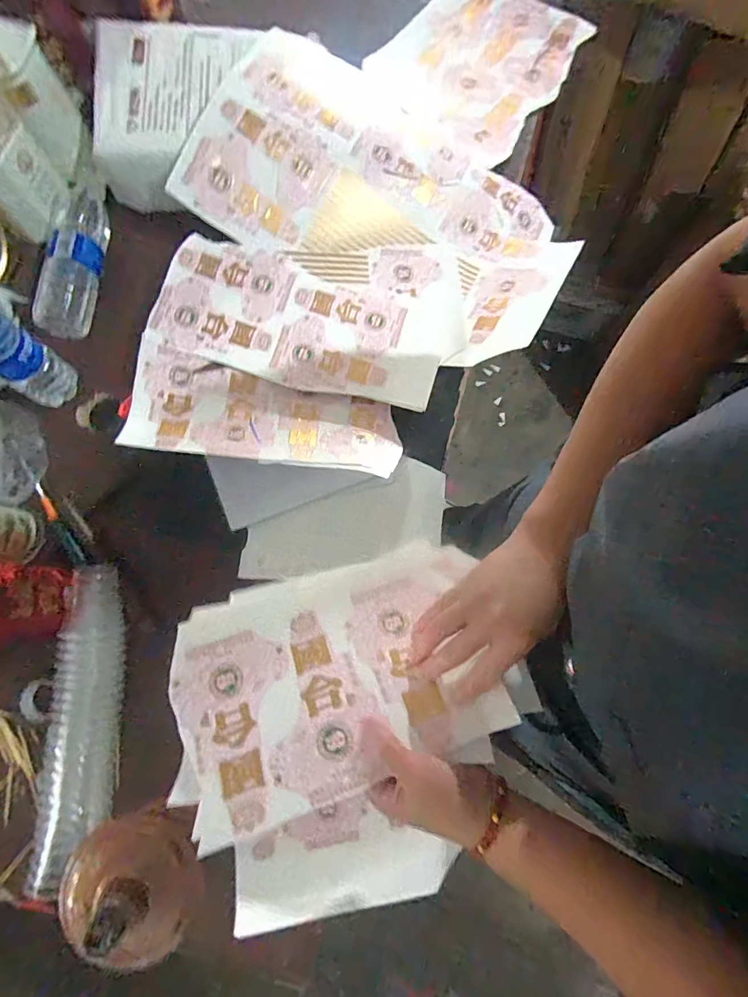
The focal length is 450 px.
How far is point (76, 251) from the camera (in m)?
0.562
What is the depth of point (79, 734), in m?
0.447
